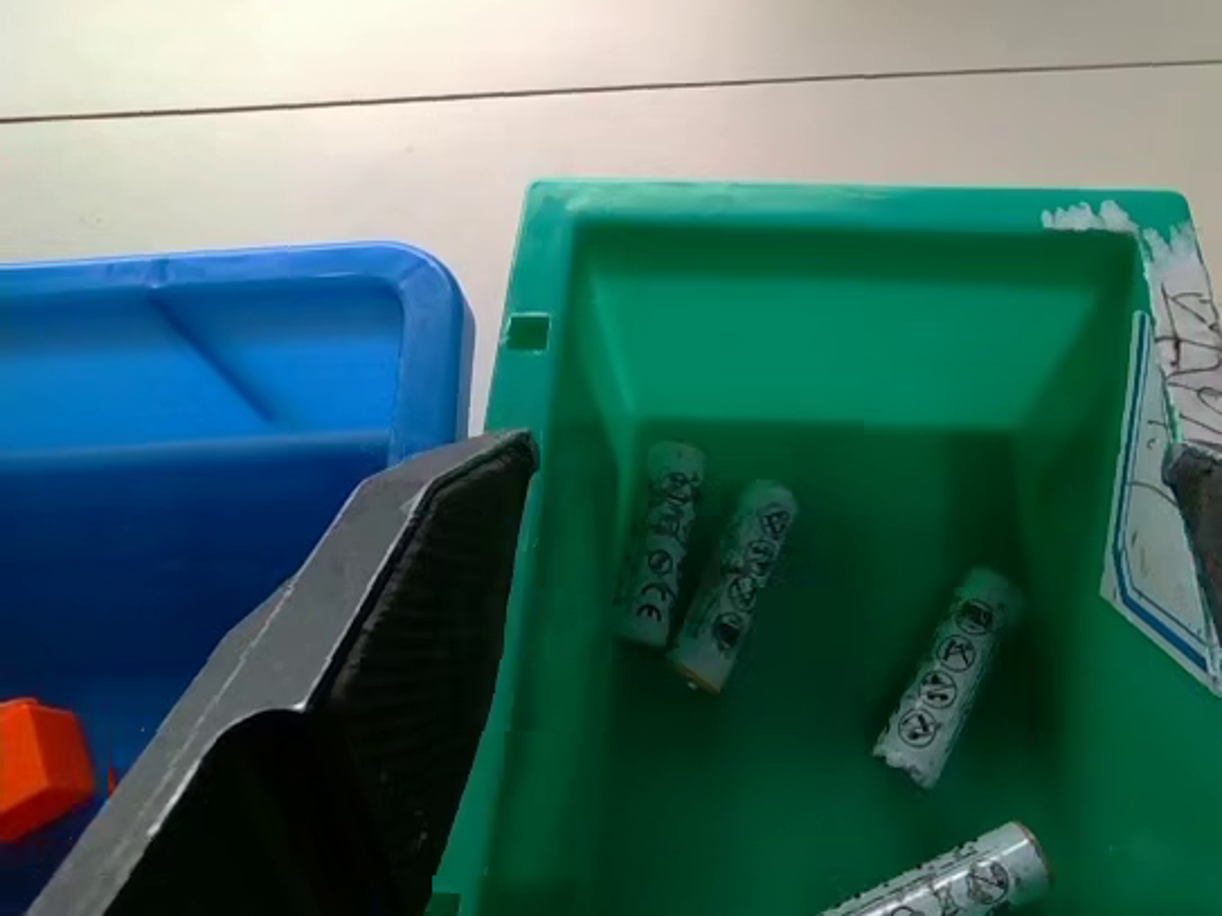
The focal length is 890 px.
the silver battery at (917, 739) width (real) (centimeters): 1
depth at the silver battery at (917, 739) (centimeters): 18
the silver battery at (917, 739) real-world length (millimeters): 46
